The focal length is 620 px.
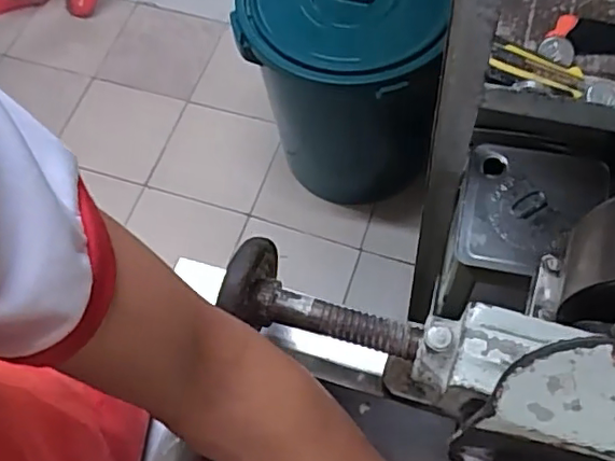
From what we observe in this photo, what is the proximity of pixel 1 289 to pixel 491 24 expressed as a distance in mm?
434

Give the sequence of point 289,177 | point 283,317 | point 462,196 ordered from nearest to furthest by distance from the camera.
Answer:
point 283,317 → point 462,196 → point 289,177

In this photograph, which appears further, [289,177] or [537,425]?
[289,177]

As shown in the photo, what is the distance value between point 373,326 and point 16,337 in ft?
0.988

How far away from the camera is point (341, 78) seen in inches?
43.45

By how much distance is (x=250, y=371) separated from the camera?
0.361 metres

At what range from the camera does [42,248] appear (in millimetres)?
239

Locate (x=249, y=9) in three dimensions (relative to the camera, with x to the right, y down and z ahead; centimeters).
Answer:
(-11.4, -44.3, 124.6)

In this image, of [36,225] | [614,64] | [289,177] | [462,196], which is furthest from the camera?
[289,177]

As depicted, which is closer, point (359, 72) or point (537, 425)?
point (537, 425)

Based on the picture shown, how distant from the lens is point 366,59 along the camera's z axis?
113.8cm

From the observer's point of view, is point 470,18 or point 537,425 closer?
point 537,425

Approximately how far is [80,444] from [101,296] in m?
0.205

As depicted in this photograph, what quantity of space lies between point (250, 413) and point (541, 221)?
2.577ft

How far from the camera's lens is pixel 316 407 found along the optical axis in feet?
1.263

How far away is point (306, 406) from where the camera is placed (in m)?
0.380

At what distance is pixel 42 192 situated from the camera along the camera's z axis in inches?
9.49

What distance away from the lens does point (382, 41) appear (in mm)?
1148

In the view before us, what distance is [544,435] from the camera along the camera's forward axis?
34.8cm

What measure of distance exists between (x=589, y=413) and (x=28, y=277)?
0.941 ft

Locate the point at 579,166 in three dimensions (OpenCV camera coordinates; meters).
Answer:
(0.455, -0.107, 1.022)

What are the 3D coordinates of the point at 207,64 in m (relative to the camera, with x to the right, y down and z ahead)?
(-0.285, -0.479, 1.799)

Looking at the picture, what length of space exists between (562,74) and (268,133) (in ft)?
3.860
